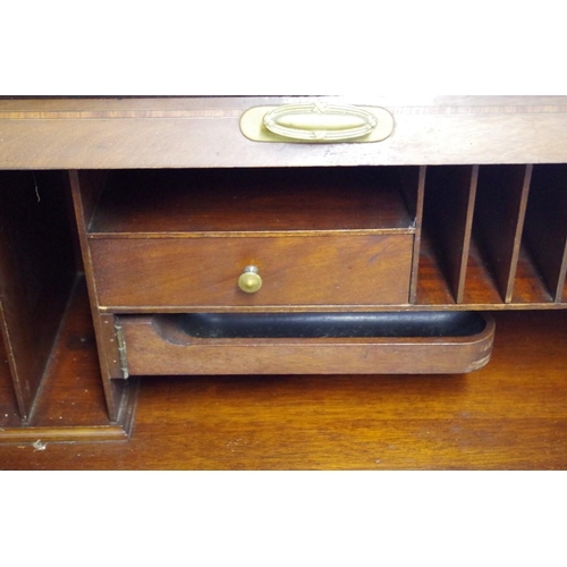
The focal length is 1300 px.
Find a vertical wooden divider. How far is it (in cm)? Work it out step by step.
Pixel: (101, 322)
Opposite edges: (81, 172), (115, 420)
Size in the image = √((115 − 81)² + (420 − 172)²) = 250 px
True size ≈ 17.4 cm
Distance = focal length × true size / size in the image = 1300 × 17.4 / 250 = 90.5 cm
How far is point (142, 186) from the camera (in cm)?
93.3
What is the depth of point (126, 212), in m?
0.90
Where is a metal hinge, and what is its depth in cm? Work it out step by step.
Pixel: (121, 350)
Opposite edges: (117, 323), (125, 378)
Size in the image = √((125 − 117)² + (378 − 323)²) = 56 px
True size ≈ 3.9 cm
Distance = focal length × true size / size in the image = 1300 × 3.9 / 56 = 90.5 cm
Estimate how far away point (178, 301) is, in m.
0.90
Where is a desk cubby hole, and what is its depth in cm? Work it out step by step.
Pixel: (254, 201)
Opposite edges: (98, 203), (415, 196)
Size in the image = √((415 − 98)² + (203 − 196)²) = 317 px
True size ≈ 22.2 cm
Distance = focal length × true size / size in the image = 1300 × 22.2 / 317 = 91.0 cm
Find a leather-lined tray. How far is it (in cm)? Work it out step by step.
Pixel: (304, 343)
Opposite edges: (124, 346), (491, 343)
Size in the image = √((491 − 124)² + (346 − 343)²) = 367 px
True size ≈ 26.3 cm
Distance = focal length × true size / size in the image = 1300 × 26.3 / 367 = 93.2 cm
